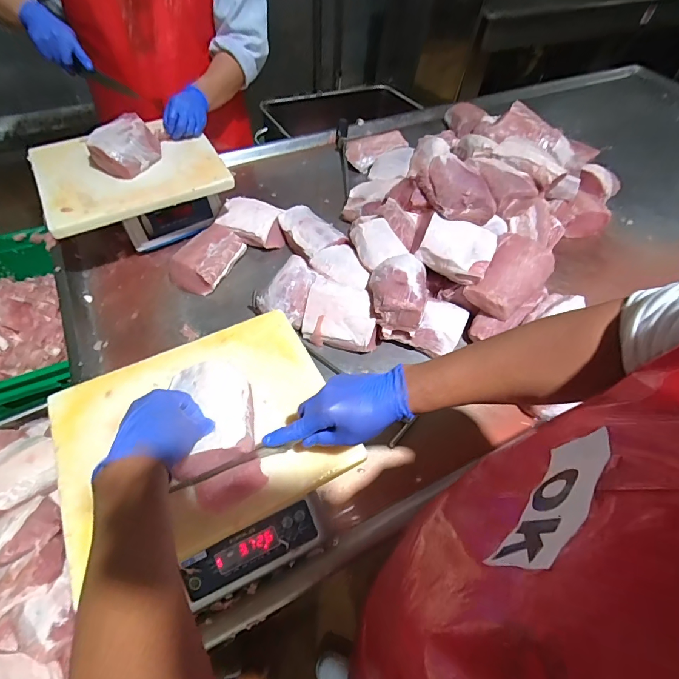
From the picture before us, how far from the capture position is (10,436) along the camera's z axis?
82.3 centimetres

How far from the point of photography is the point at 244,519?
0.50 metres

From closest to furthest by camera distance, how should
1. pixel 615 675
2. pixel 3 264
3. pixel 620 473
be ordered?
1. pixel 615 675
2. pixel 620 473
3. pixel 3 264

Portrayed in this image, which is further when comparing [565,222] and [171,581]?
[565,222]

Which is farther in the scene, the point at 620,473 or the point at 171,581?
the point at 171,581

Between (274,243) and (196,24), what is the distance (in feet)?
1.80

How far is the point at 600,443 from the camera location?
0.23 m

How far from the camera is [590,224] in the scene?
1.02 m

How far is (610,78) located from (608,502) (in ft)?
6.53

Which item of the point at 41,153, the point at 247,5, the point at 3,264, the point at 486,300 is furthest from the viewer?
the point at 3,264

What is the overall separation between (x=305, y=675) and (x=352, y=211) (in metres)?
1.32

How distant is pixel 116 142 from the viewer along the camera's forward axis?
0.82m

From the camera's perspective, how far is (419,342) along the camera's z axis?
795 millimetres

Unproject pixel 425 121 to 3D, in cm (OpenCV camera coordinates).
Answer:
(30.6, -77.1, 140.7)

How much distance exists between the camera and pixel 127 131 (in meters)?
0.84

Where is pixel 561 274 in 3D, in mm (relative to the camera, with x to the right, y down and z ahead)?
(538, -158, 960)

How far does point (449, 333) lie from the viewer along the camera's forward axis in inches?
31.23

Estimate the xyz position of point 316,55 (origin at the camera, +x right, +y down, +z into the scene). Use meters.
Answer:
(-0.132, -1.657, 2.327)

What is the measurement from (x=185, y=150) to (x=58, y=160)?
26.9cm

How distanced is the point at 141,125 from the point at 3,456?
2.317 feet

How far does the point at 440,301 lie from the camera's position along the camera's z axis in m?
0.84

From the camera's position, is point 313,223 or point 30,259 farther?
point 30,259

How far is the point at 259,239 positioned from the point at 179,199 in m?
0.19
